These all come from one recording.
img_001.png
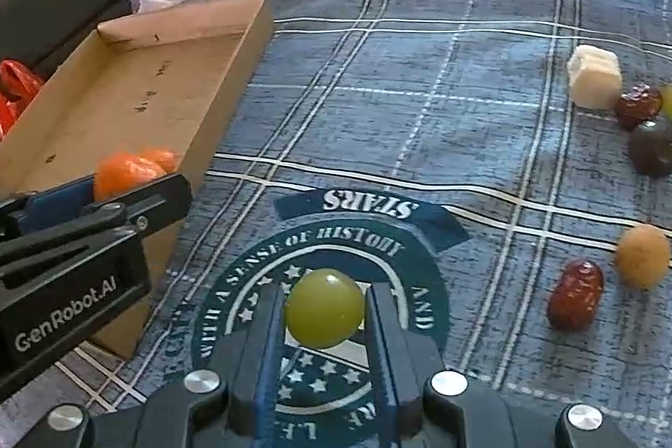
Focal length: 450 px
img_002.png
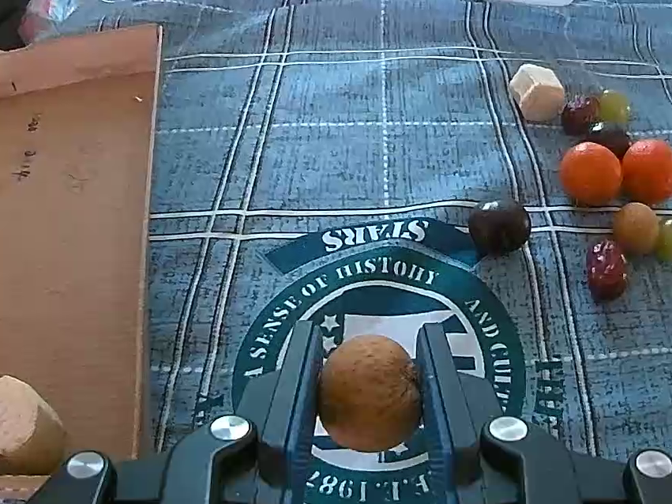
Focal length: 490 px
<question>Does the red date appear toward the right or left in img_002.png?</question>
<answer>right</answer>
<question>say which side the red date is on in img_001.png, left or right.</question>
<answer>right</answer>
